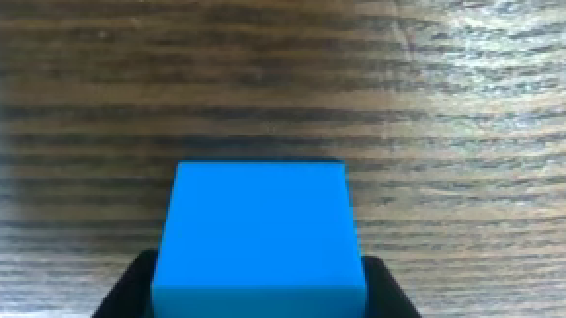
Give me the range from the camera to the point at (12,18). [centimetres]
8.5 cm

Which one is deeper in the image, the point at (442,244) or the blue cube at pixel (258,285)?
the point at (442,244)

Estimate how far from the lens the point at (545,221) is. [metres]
0.108 m

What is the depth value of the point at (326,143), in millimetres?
98 mm

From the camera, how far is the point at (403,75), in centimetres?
9.2 cm

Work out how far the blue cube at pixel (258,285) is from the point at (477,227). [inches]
1.8 in

